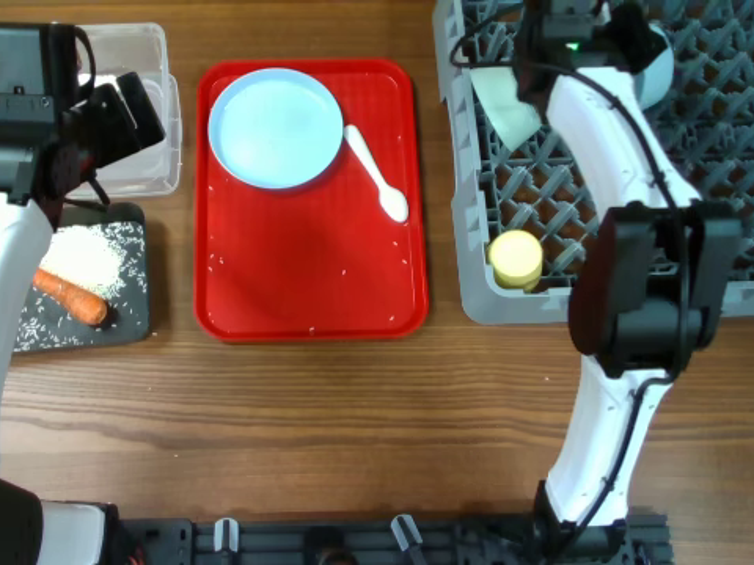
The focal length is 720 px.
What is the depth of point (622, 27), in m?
0.751
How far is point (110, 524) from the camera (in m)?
0.701
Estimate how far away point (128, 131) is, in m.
0.654
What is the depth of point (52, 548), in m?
0.572
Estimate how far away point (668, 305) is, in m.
0.541
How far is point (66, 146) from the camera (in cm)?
51.4
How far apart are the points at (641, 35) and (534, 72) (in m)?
0.162
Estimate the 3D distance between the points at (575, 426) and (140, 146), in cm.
46.9
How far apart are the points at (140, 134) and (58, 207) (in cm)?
17.7
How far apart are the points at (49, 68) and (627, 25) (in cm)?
58.0
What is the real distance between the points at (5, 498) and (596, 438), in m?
0.468
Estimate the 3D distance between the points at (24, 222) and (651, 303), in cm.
45.5
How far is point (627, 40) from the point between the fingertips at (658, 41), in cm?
10.5
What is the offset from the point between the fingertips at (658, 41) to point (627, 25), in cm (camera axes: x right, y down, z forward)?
-7.2, 1.0, -7.8
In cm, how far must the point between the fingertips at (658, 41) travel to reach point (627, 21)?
10.8
